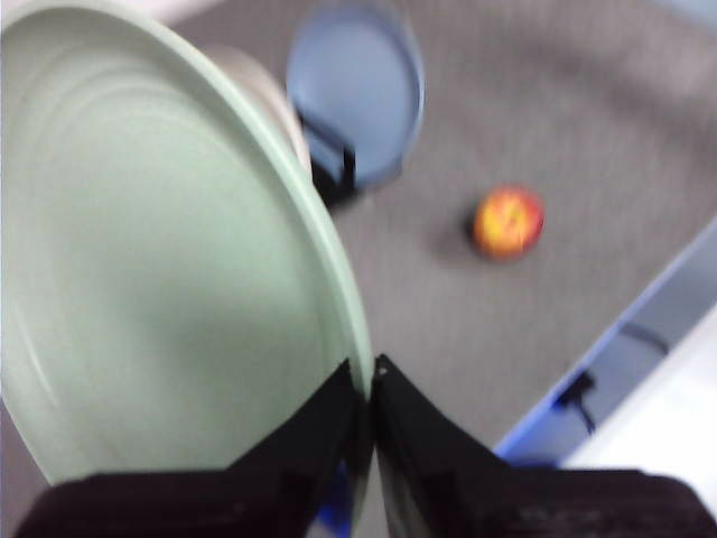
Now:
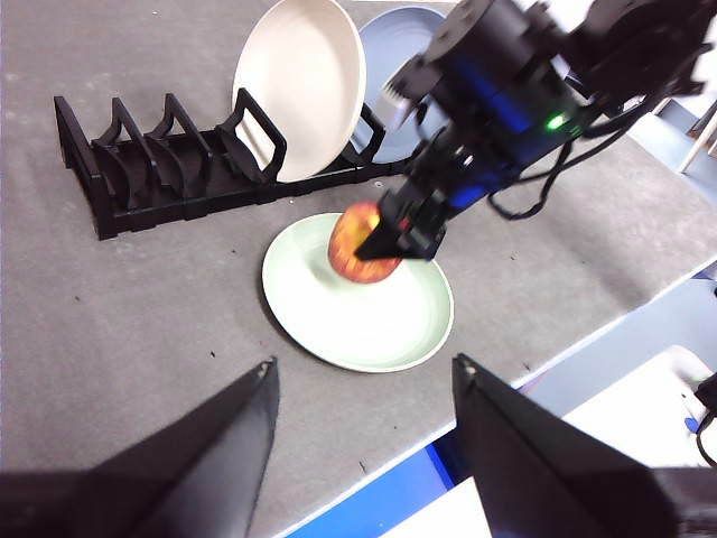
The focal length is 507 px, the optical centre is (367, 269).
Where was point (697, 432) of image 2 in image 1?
out of view
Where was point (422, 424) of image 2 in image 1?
hidden
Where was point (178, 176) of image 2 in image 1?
hidden
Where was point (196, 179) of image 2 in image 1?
hidden
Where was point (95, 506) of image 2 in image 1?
on the gripper
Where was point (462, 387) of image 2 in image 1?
on the gripper
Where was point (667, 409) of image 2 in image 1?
out of view
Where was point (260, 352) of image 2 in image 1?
hidden
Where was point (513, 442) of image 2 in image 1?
on the gripper
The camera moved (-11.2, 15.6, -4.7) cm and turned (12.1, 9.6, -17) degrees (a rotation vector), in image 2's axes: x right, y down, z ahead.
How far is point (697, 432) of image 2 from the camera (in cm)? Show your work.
Match in image 1: out of view, so can't triangulate
Depth by eye ≈ 55.2 cm
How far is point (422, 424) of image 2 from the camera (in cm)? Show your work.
Match in image 1: hidden, so can't triangulate
Depth by eye ≈ 46.2 cm
